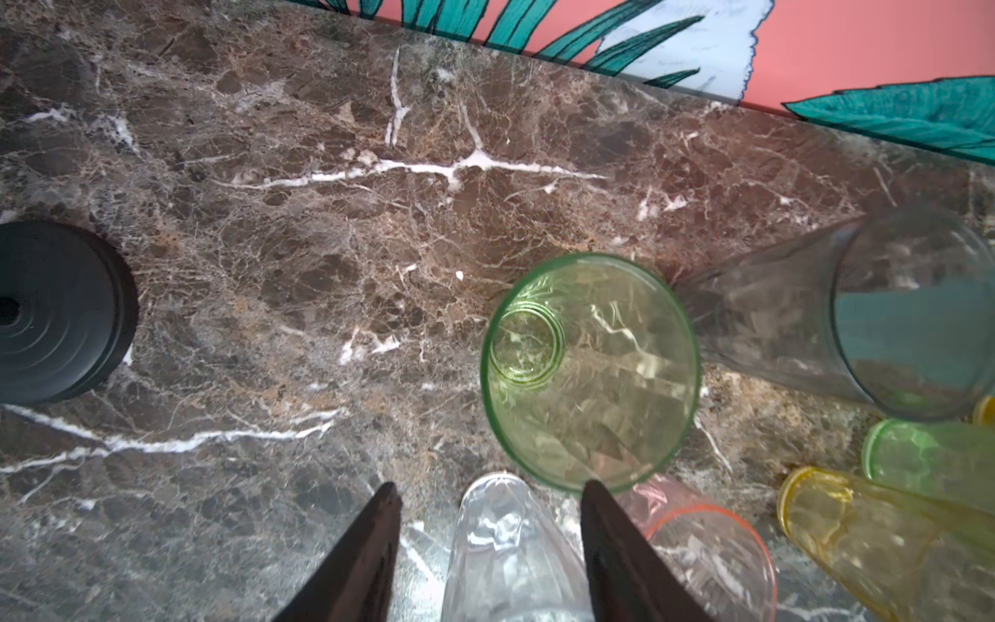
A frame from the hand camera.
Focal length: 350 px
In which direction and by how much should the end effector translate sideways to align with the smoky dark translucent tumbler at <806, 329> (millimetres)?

138 millimetres right, roughly.

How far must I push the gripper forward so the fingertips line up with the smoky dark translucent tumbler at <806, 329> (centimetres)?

6.4 centimetres in the pointing direction.

